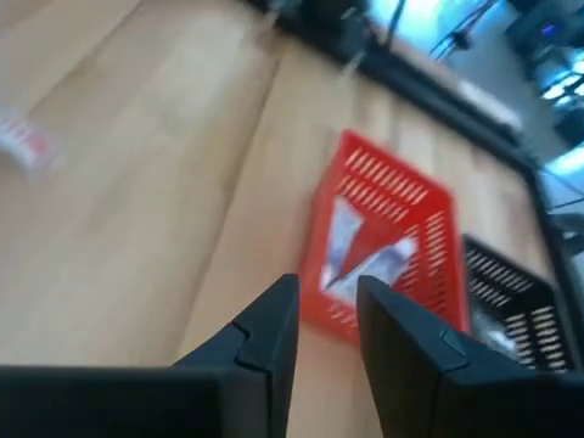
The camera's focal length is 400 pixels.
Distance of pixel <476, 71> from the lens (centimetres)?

324.2 cm

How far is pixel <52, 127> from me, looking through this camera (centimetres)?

25.1 cm

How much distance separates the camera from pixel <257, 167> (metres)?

0.318 m

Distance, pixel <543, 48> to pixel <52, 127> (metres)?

4.843 m

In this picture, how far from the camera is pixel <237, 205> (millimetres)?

290 mm

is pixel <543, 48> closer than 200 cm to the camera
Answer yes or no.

no

